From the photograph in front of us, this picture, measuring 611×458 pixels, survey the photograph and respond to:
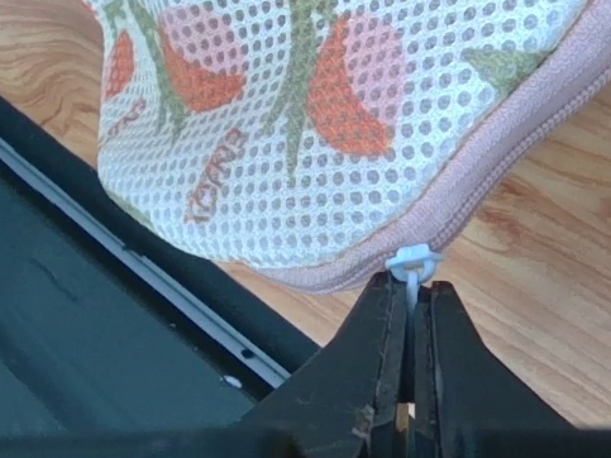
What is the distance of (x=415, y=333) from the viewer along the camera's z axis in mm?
111

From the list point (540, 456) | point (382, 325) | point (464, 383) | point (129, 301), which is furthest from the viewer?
point (129, 301)

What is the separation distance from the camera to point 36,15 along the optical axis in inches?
12.43

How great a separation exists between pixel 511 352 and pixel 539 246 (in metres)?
0.027

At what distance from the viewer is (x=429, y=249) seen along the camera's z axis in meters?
0.137

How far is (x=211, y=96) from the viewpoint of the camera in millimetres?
174

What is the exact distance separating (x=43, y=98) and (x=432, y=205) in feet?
0.726

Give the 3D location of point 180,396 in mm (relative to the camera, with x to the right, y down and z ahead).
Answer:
(-39, 54, 272)

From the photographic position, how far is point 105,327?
11.65 inches

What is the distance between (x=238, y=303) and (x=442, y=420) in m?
0.180

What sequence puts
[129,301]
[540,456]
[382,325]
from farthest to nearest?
1. [129,301]
2. [382,325]
3. [540,456]

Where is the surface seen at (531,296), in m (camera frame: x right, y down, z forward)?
(0.054, 0.016, 0.188)

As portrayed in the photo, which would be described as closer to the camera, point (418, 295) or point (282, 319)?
point (418, 295)

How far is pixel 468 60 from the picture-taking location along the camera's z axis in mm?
128

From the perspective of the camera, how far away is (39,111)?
31.8 centimetres

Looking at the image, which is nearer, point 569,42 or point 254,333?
point 569,42

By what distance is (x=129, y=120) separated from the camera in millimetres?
196

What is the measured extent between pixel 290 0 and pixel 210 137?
3.3cm

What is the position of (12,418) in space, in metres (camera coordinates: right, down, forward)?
(-0.110, 0.072, 0.332)

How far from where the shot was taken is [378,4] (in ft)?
0.466

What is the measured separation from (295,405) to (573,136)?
11.6 centimetres

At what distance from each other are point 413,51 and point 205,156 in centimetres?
5.4

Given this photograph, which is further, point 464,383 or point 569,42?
point 569,42
